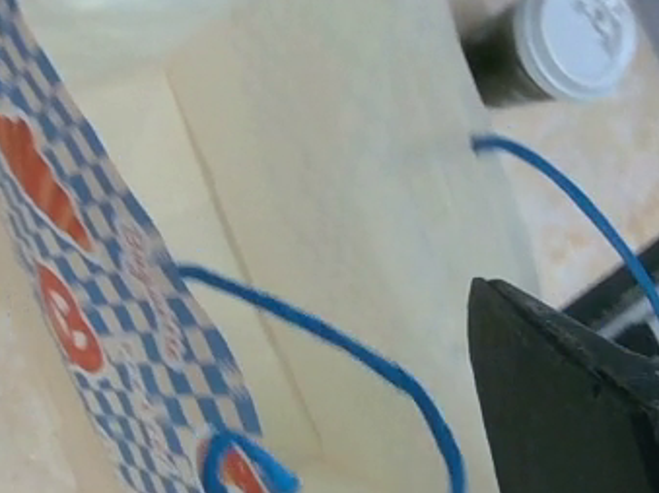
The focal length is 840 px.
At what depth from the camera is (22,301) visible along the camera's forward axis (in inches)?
18.57

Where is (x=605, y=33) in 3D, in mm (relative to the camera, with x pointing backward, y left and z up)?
(-575, -181, 142)

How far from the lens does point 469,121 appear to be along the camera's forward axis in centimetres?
30.7

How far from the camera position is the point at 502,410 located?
0.445ft

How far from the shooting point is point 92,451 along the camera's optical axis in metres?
0.471

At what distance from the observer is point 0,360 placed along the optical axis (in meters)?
0.467

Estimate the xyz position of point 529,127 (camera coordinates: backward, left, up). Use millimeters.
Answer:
(-676, -154, 95)

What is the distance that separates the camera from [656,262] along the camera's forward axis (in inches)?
29.19

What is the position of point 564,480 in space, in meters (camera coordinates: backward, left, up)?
(-0.113, -0.029, -0.029)

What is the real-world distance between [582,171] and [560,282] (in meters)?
0.093

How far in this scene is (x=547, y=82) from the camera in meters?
0.561

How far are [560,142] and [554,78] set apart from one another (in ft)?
0.461

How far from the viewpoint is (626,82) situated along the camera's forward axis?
73.3 centimetres

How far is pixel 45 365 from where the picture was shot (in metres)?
0.477
